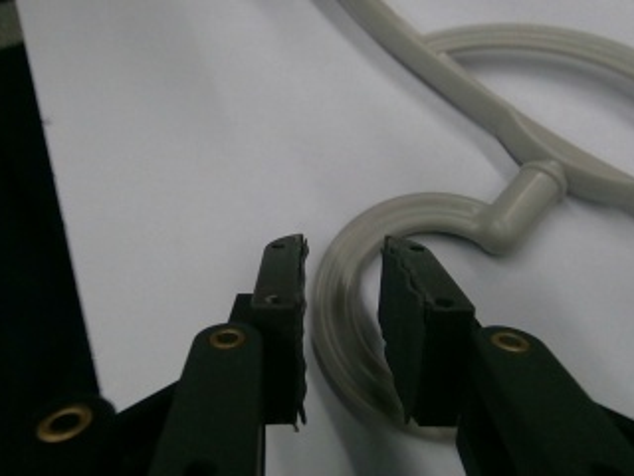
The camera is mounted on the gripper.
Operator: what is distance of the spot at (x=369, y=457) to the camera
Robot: 10 cm
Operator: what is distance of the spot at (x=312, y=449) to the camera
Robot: 10 cm
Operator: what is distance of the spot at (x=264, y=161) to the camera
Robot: 14 cm
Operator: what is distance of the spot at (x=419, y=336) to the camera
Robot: 7 cm
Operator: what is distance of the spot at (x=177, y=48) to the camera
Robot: 17 cm
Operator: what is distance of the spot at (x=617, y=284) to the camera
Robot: 11 cm
